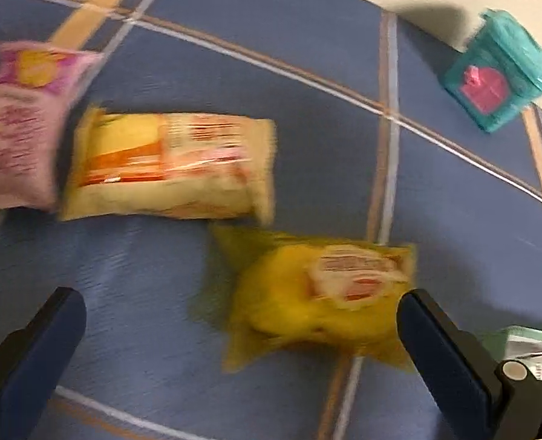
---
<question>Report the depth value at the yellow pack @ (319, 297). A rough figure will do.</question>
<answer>Roughly 15 centimeters from the viewpoint.</answer>
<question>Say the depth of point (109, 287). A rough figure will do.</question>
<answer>Maybe 16 centimeters.</answer>
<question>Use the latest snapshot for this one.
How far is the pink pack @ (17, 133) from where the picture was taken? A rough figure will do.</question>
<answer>Looks like 14 centimeters.</answer>
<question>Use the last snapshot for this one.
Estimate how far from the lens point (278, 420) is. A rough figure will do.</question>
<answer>Its depth is about 16 centimeters.</answer>
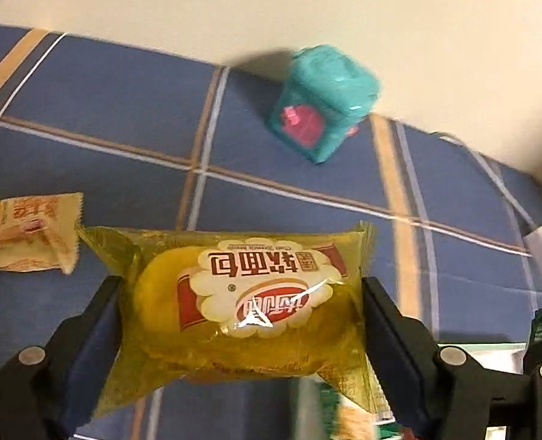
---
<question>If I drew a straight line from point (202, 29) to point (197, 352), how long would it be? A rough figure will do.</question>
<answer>37 centimeters or so.</answer>
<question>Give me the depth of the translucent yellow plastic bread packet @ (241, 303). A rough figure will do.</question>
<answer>About 9 centimeters from the camera.</answer>
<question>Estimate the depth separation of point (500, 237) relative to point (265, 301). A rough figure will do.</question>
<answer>Just about 33 centimeters.</answer>
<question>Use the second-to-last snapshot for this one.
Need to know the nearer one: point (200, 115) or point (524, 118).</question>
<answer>I'd say point (200, 115).</answer>
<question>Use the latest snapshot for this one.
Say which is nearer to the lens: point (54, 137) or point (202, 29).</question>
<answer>Point (54, 137), I think.</answer>
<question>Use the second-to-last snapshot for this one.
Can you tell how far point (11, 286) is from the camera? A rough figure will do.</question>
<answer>Roughly 14 centimeters.</answer>
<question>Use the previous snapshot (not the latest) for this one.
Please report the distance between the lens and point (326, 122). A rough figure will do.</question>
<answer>Roughly 23 centimeters from the viewpoint.</answer>
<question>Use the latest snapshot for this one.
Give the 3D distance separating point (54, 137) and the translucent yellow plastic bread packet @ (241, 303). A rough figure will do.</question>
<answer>That's roughly 27 centimeters.</answer>
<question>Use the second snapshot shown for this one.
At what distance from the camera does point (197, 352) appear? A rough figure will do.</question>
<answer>It's 9 centimeters away.</answer>
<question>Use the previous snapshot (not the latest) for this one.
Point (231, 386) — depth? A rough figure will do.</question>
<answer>16 centimeters or so.</answer>
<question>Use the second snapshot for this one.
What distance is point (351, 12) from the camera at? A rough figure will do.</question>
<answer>About 35 centimeters from the camera.</answer>
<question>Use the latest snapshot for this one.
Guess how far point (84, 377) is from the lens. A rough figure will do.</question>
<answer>Roughly 7 centimeters.</answer>
